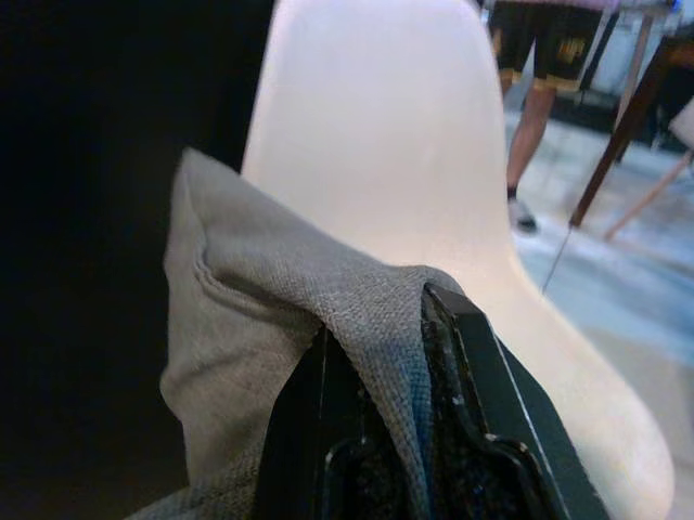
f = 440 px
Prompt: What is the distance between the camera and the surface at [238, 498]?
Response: 74 mm

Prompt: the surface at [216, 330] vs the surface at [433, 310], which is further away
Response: The surface at [216, 330]

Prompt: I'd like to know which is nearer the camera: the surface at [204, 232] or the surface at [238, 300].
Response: The surface at [238, 300]

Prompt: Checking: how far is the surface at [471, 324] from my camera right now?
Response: 72 mm

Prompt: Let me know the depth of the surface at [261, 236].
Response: 133 mm

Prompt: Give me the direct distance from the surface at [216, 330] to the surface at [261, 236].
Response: 31 mm

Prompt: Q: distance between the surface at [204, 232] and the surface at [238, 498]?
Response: 103 mm

